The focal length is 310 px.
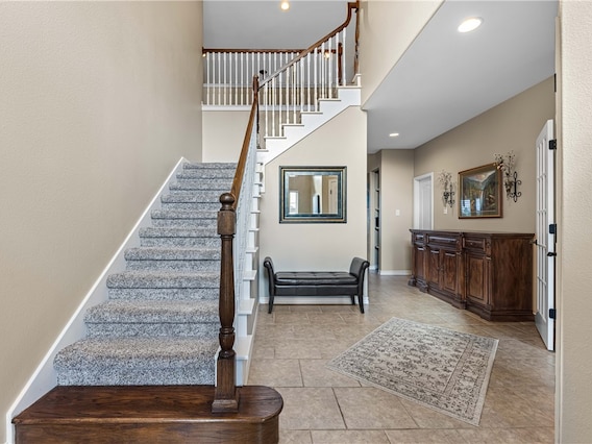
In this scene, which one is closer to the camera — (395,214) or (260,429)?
(260,429)

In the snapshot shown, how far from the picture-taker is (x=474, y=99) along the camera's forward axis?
418cm

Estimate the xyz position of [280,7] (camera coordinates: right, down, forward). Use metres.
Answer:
(-0.25, -3.47, 5.04)

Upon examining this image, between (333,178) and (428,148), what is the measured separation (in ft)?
9.21

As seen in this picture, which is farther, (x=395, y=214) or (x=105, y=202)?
(x=395, y=214)

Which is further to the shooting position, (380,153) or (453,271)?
(380,153)

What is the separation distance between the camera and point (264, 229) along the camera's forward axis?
459 centimetres

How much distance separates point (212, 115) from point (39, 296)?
428 cm

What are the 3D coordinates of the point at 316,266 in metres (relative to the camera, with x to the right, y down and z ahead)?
(0.29, 0.65, 4.59)

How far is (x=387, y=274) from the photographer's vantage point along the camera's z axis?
22.0 feet

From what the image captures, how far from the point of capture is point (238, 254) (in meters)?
2.22

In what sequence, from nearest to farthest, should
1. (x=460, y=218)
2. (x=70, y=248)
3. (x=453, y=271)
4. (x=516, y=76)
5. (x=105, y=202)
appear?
(x=70, y=248), (x=105, y=202), (x=516, y=76), (x=453, y=271), (x=460, y=218)

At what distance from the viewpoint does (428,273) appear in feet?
16.7

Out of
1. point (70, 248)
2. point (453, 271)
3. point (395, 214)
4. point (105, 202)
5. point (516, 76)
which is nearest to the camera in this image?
point (70, 248)

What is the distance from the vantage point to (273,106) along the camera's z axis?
15.6 ft

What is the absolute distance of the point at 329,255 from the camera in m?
4.60

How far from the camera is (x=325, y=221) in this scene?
4.60m

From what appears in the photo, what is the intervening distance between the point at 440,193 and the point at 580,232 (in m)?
5.07

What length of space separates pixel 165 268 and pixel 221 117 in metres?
3.45

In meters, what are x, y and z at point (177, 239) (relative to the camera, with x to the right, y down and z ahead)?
(-1.11, 0.16, 2.86)

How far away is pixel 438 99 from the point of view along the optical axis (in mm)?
4142

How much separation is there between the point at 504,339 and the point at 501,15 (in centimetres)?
287

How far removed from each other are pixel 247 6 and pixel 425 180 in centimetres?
460
